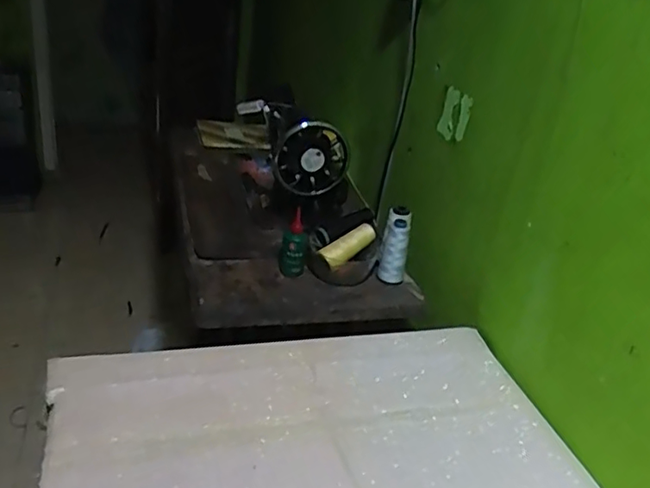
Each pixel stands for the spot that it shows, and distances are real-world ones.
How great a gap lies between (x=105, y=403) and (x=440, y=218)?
59.4 centimetres

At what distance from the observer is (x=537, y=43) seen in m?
0.79

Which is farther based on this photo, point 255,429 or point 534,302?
point 534,302

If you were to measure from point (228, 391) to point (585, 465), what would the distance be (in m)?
0.44

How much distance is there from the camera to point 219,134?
4.979ft

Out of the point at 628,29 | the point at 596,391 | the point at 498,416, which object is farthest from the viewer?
the point at 498,416

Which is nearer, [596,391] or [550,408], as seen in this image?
[596,391]

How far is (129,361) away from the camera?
780mm

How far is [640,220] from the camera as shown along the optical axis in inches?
24.97

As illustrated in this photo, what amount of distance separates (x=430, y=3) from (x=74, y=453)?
0.83 m

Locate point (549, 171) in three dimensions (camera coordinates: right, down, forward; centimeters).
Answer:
(28.8, -9.3, 77.5)

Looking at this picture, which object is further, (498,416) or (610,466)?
(498,416)

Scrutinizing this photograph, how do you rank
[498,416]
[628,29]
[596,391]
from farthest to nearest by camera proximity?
1. [498,416]
2. [596,391]
3. [628,29]

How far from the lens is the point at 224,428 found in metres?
0.71

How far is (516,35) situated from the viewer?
833mm

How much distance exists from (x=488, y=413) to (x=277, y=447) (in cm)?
27.9

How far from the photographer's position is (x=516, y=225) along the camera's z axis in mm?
835

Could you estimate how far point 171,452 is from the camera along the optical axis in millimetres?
680

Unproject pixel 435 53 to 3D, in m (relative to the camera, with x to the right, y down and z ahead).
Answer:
(0.184, -0.317, 1.002)

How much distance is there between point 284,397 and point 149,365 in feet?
0.59

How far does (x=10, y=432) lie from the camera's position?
1.55 m

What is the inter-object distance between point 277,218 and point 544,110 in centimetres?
51.2

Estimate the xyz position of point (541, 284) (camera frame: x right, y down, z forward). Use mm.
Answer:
(284, 53, 792)
